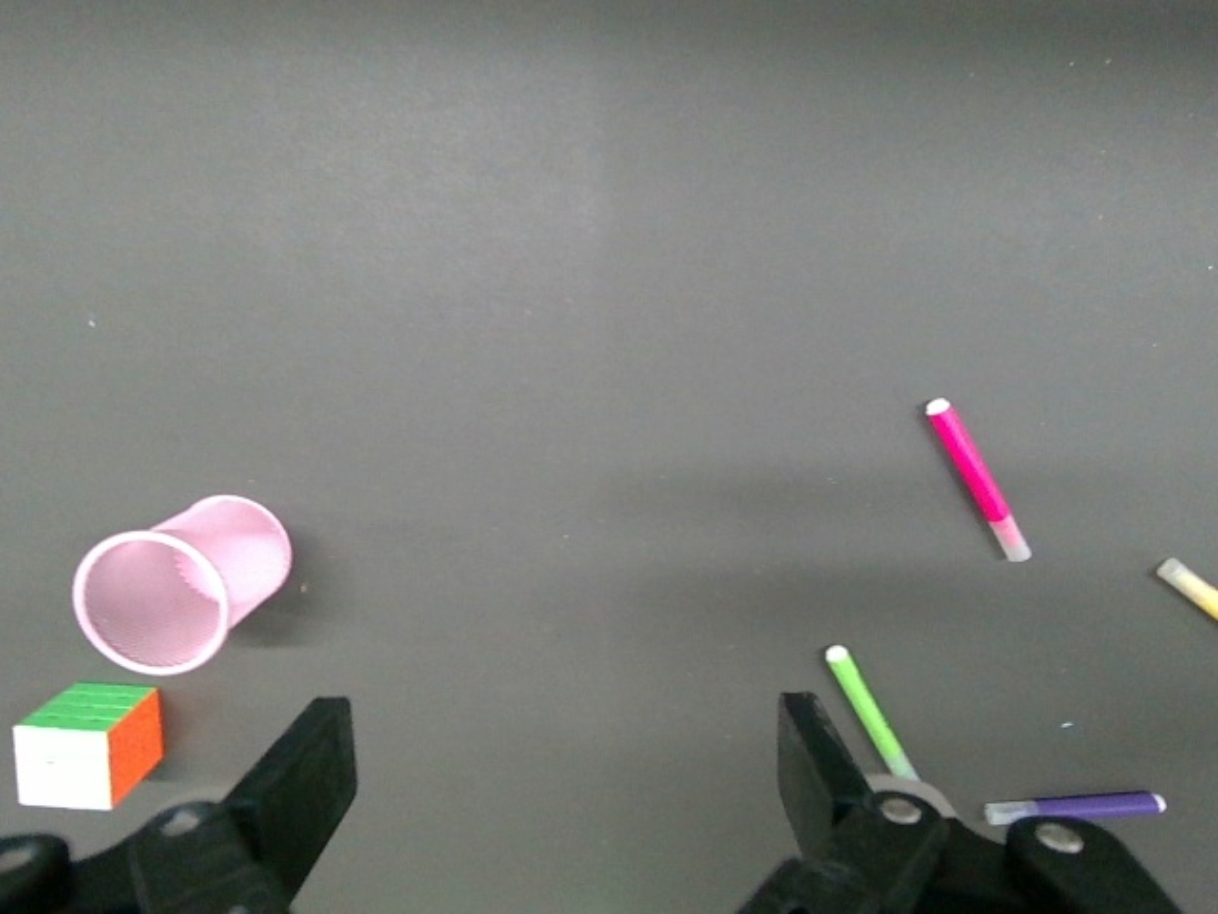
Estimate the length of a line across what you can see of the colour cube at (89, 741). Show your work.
True size ≈ 8.6 cm
Edge pixels: (89, 684), (89, 810)
Apparent size = 810 − 684 = 126 px
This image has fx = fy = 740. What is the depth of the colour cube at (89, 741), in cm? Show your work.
Distance = focal length × true size / apparent size = 740 × 8.6 / 126 = 50.5 cm
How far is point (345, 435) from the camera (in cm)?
50.4
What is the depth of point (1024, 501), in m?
0.516
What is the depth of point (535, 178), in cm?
47.0
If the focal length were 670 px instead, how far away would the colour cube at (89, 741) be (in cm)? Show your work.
Distance = focal length × true size / apparent size = 670 × 8.6 / 126 = 45.7 cm
